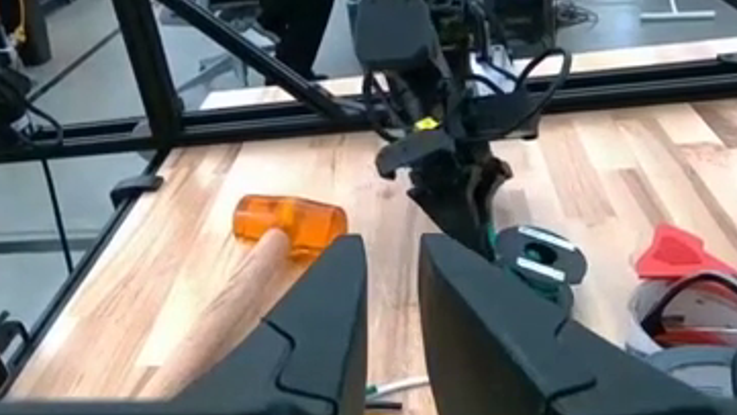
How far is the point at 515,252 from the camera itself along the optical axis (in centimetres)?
49.3

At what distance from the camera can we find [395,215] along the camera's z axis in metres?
0.645

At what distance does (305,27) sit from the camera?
2518mm

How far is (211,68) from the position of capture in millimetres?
3075

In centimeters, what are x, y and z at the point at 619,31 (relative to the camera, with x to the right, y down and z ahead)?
(119.3, -84.2, 317.8)

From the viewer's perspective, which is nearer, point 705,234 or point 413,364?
point 413,364

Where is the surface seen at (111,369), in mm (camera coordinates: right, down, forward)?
(-199, 124, 506)

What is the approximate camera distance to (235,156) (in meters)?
0.800

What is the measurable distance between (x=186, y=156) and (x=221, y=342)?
383 mm

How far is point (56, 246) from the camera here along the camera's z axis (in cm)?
212.7

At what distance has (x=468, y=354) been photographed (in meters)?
0.081

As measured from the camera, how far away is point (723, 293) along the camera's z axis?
41.8 cm

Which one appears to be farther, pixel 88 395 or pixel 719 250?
pixel 719 250

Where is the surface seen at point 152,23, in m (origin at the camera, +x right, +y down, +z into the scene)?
(-0.259, -0.220, 0.760)

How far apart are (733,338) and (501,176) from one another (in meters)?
0.234

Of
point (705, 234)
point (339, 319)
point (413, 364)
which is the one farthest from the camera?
point (705, 234)

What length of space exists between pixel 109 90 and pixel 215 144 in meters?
2.798

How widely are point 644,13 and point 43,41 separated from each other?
11.309 ft

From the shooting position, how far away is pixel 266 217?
0.588m

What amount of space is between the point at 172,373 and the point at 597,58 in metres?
0.713

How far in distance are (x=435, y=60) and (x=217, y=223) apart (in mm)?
289

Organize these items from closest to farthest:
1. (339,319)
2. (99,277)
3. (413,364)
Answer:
(339,319), (413,364), (99,277)

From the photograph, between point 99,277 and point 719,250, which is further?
point 99,277
